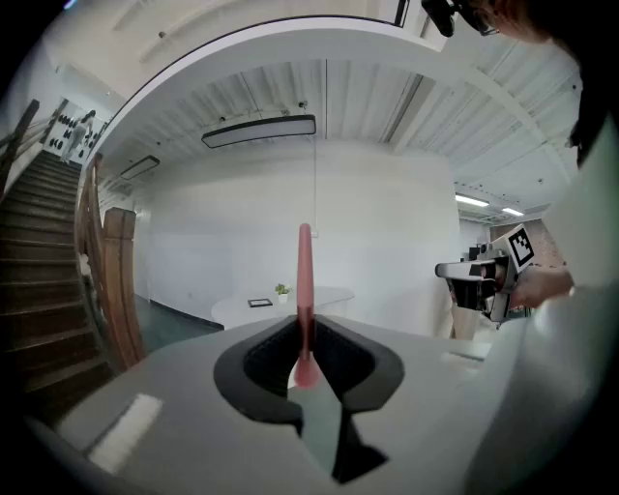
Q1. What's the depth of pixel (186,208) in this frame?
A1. 1.83 m

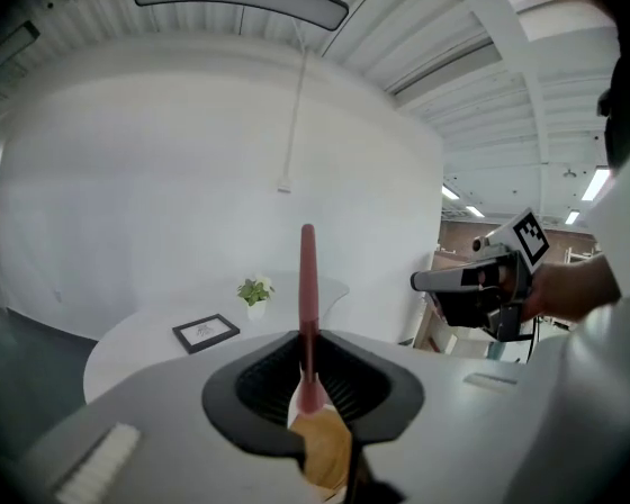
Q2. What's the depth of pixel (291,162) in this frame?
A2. 1.06 m

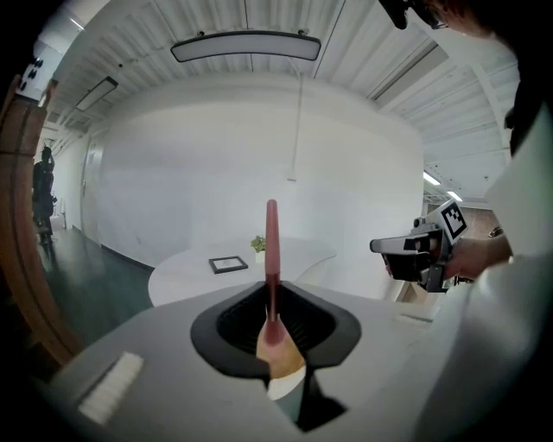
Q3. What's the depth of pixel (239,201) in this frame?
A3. 1.18 m

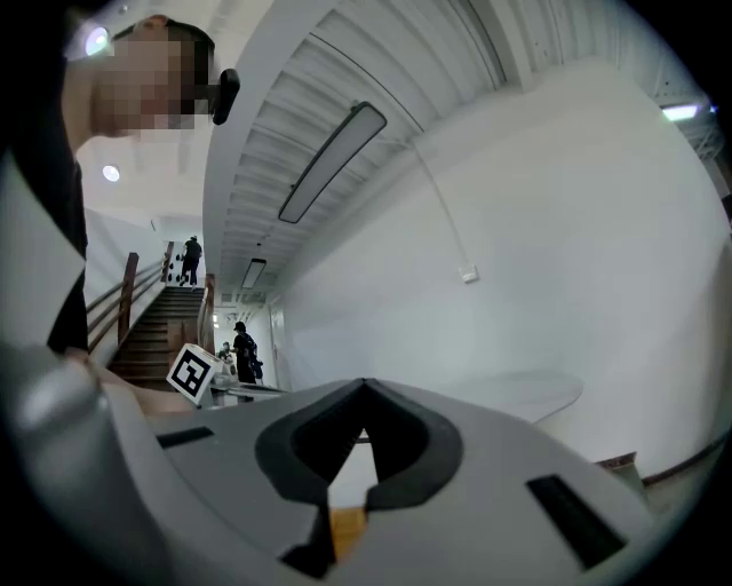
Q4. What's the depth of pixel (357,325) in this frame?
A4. 1.57 m

